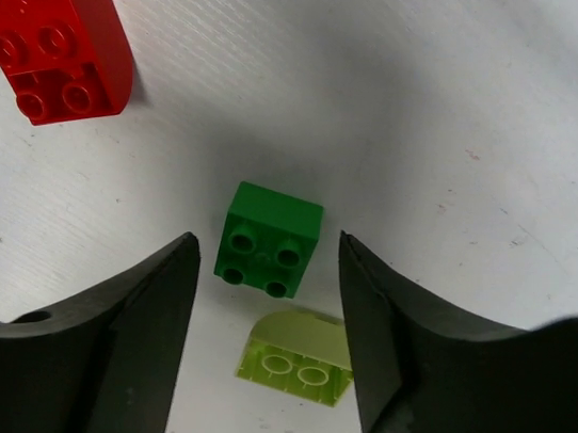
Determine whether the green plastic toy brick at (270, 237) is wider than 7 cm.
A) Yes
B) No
B)
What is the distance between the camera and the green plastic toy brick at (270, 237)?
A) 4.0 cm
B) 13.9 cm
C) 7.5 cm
B)
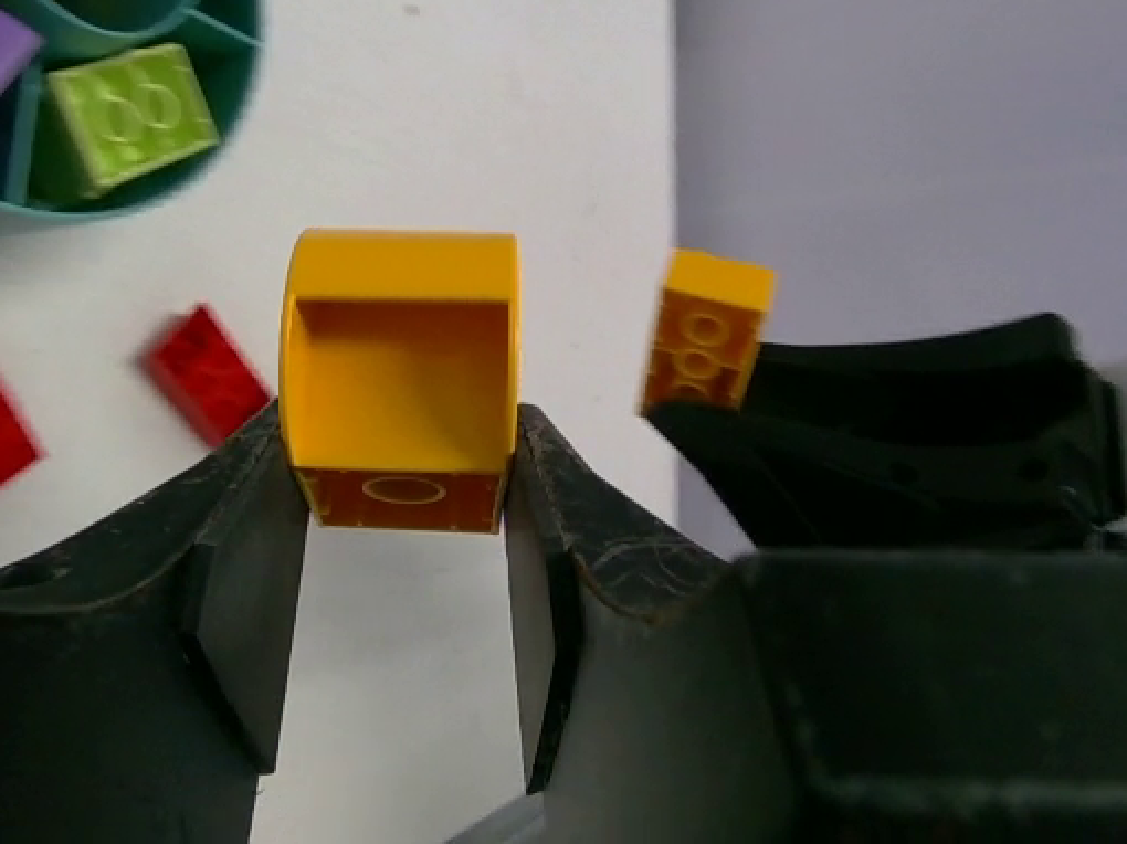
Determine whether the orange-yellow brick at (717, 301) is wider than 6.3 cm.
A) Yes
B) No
B)
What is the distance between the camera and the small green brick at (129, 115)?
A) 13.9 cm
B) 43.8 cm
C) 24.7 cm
C)
